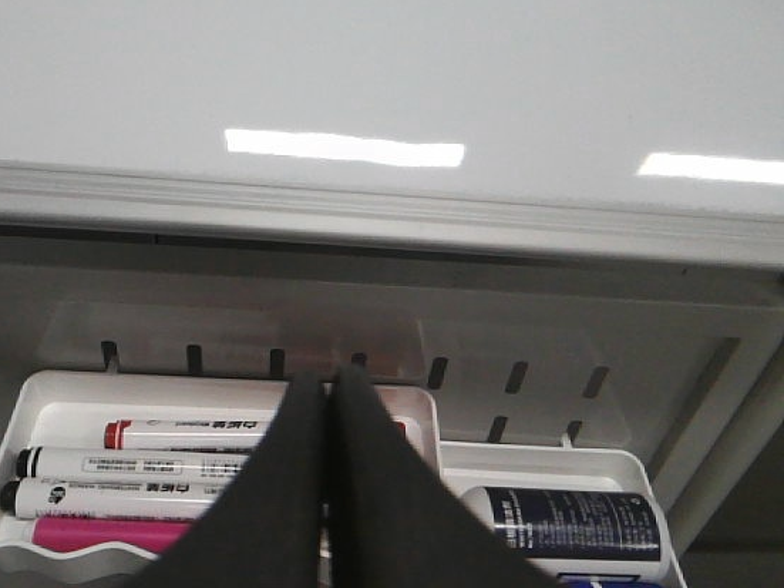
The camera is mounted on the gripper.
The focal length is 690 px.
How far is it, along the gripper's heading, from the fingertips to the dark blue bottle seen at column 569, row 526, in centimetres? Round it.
Approx. 16 centimetres.

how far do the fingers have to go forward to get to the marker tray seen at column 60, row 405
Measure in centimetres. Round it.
Approx. 19 centimetres.

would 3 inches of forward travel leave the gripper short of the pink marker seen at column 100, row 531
Yes.

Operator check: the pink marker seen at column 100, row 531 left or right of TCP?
Left.

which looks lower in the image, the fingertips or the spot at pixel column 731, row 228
The fingertips.

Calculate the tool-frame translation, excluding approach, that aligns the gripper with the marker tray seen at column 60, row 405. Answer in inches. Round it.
5 inches to the left, 5 inches down.

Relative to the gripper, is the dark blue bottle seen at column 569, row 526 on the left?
No.

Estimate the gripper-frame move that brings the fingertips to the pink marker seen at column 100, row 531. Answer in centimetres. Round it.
10 centimetres to the left, 15 centimetres down, 13 centimetres forward.

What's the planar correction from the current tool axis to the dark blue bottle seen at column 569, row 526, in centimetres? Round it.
11 centimetres to the right, 18 centimetres down.

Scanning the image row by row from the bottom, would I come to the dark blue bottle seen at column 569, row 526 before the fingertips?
Yes.

